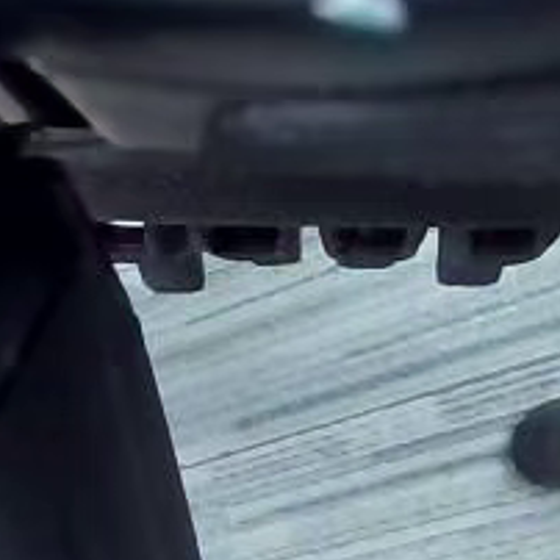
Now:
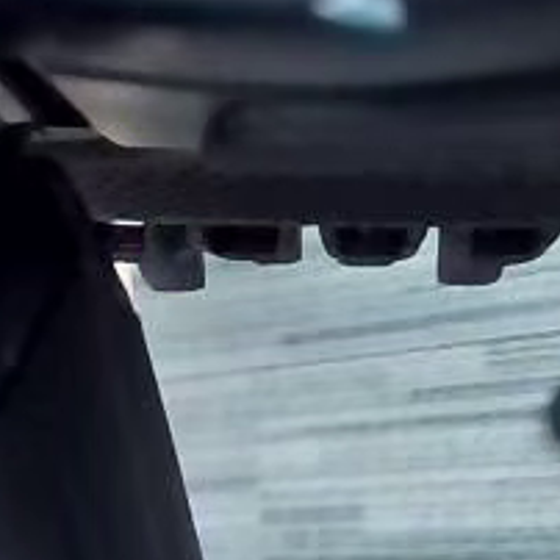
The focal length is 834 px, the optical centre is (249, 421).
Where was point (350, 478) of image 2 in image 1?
[327, 551]
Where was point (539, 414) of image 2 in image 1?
[500, 455]
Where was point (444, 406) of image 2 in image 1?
[407, 463]
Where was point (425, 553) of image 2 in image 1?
out of view
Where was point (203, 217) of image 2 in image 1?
on the gripper
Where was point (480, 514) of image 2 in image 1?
out of view
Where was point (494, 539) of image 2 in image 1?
out of view
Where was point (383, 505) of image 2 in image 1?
out of view
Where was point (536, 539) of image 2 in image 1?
out of view
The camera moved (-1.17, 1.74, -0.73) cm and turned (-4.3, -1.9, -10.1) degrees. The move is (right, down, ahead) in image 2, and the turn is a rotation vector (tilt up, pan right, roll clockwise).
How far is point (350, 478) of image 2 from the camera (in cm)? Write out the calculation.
In image 1: (327, 551)
Lens distortion: small
With the camera's turn undone = (327, 551) rotated by (4.3, 1.9, 10.1) degrees = (336, 502)
Disparity in y = 502 − 478 = 24 px
Pixels from centre = 502 − 421 = 81 px
Depth = (focal length × move down − pixels from centre × move ahead) ÷ disparity = (834 × 1.74 − 81 × (-0.73)) ÷ 24 = (1451.16 − (-59.13)) ÷ 24 = 1510.29 ÷ 24 = 62.9 cm
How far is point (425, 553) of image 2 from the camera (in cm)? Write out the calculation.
In image 1: out of view, so can't triangulate
Depth by eye ≈ 59.5 cm
